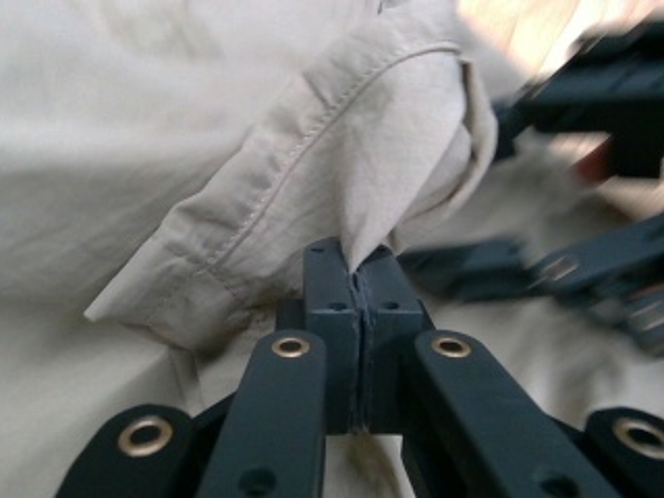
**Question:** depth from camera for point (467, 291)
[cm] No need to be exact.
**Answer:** 14cm

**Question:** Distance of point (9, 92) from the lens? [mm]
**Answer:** 157mm

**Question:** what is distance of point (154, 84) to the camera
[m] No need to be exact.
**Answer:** 0.18m

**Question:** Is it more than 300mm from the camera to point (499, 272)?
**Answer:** no

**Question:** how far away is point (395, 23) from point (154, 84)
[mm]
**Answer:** 108mm

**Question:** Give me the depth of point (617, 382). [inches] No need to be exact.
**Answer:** 6in

